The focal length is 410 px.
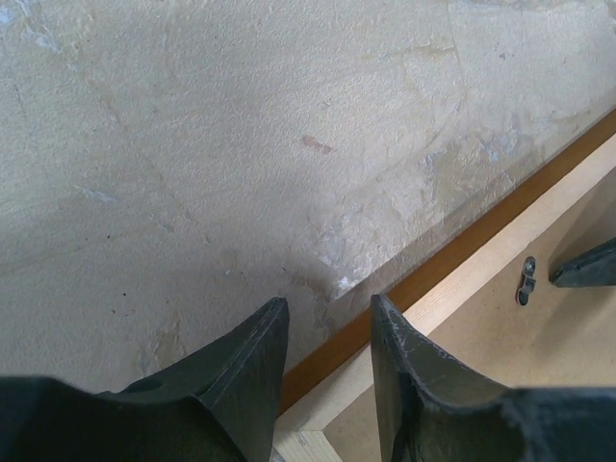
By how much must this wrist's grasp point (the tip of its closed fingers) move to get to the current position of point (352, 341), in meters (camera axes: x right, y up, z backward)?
(0.009, -0.015, -0.008)

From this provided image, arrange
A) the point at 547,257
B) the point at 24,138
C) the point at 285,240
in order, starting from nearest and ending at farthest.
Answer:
the point at 24,138 < the point at 285,240 < the point at 547,257

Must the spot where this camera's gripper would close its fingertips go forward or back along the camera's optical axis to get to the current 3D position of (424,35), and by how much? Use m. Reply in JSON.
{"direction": "forward", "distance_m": 0.021}

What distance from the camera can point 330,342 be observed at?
159mm

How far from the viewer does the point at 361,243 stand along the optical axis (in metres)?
0.163

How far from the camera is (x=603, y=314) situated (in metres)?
0.205

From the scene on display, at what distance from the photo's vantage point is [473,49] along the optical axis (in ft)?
0.583

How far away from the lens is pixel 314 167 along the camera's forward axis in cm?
15.5

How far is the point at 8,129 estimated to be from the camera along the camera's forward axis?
0.123 m

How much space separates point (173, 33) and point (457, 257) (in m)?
0.133

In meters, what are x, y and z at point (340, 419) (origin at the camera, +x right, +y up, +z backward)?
(0.012, -0.069, -0.151)

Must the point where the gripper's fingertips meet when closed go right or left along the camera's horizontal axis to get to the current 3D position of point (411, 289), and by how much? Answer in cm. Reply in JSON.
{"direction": "right", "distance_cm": 3.4}

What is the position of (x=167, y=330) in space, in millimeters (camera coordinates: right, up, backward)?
(-45, -33, -140)

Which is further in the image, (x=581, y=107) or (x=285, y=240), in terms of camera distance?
(x=581, y=107)

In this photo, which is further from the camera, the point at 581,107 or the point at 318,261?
the point at 581,107

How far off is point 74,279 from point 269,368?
0.067 meters

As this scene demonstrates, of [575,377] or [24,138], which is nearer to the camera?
[24,138]

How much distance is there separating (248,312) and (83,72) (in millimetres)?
90

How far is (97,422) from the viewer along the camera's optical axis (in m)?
0.042

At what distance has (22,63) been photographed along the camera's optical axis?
0.123 meters

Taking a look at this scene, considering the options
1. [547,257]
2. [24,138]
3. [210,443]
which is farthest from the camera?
[547,257]

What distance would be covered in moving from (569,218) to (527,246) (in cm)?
3.1

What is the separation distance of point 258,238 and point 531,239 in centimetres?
12.1

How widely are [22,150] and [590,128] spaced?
0.249m

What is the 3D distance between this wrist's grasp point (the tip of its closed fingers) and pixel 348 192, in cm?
4.4

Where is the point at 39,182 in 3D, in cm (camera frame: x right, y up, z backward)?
(-7.6, 1.4, -12.6)

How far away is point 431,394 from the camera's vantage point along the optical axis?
2.47 inches
